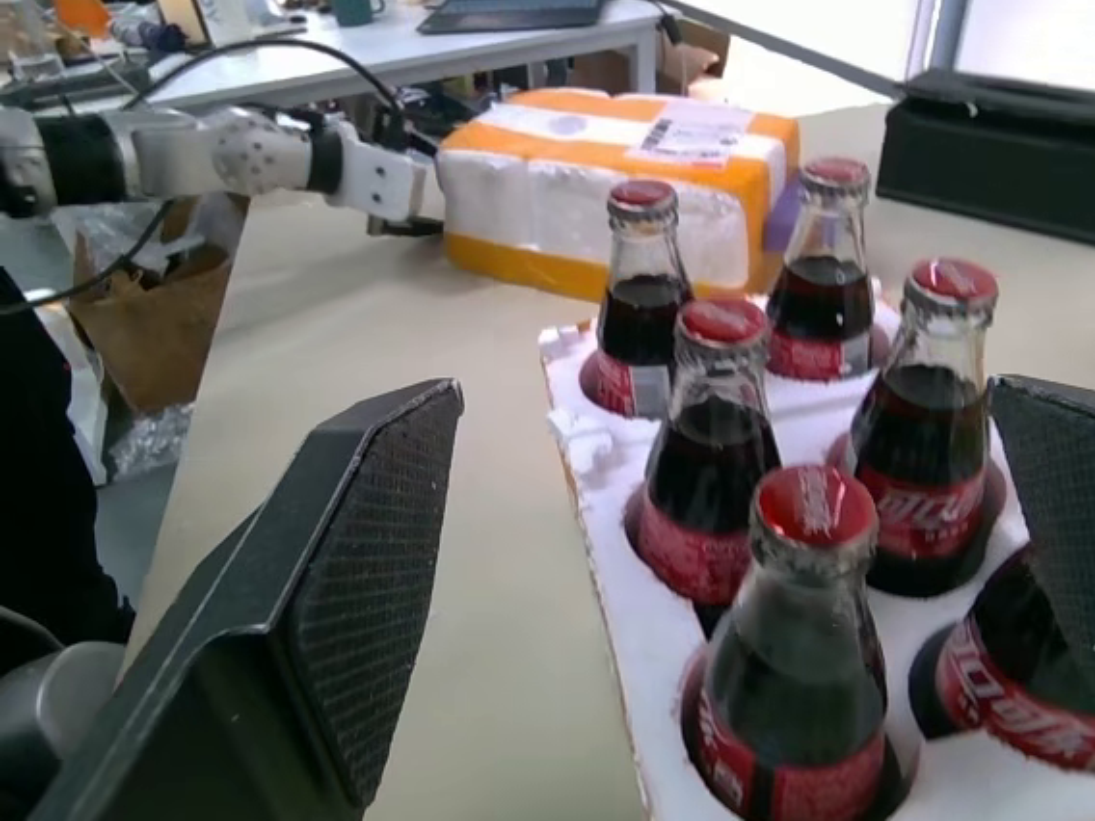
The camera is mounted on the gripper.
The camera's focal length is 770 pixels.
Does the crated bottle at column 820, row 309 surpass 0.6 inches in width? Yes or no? yes
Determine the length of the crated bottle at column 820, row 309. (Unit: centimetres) 9.7 centimetres
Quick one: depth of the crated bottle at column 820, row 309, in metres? 0.333 metres
